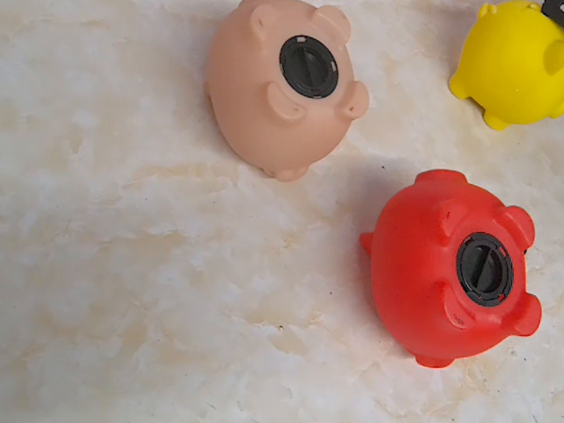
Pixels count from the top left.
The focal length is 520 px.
Before I pick it up, is the red piggy bank seen at (447,243) wider than 30 centimeters? (Y/N)
Answer: N
How far apart, point to point, are the yellow piggy bank seen at (520,56) and the red piggy bank seen at (447,243) (cm)?
Answer: 22.7
Could you estimate how far the peach-pink piggy bank seen at (287,95) is from the camera (cm)?
Answer: 33.0
Tell me the distance between the camera and the yellow piggy bank seen at (520,56). (in cm)
Answer: 46.6
